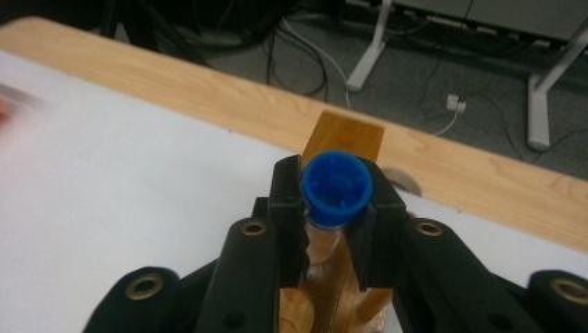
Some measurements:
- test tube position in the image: (x=322, y=240)
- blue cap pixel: (x=337, y=186)
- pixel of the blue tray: Not in frame
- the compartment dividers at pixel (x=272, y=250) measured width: Compartment dividers not found
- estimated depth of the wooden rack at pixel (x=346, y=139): 15.5 cm
